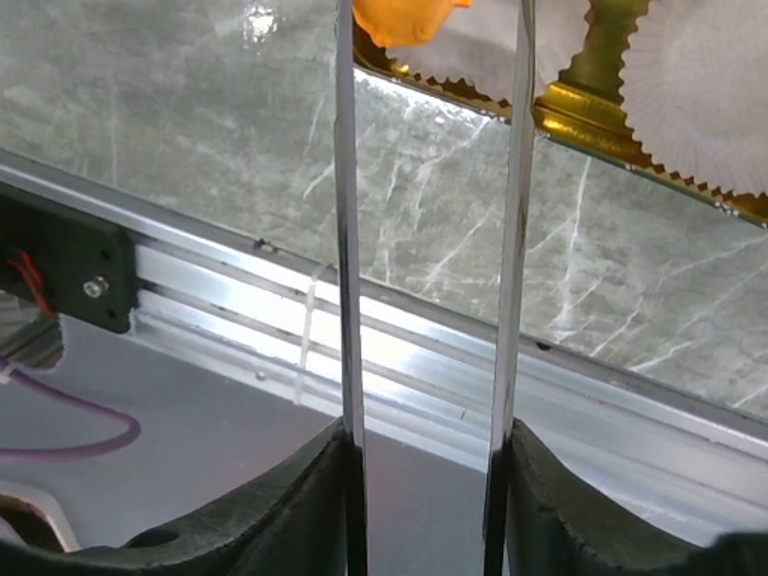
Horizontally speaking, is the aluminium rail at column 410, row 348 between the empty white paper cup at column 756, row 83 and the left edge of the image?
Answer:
yes
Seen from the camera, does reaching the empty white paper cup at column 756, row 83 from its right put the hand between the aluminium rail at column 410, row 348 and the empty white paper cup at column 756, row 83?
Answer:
no
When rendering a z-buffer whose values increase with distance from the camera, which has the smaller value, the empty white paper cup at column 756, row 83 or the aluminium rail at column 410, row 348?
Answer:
the empty white paper cup
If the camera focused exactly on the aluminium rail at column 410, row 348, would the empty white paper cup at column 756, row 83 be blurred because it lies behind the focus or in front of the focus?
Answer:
in front of the focus
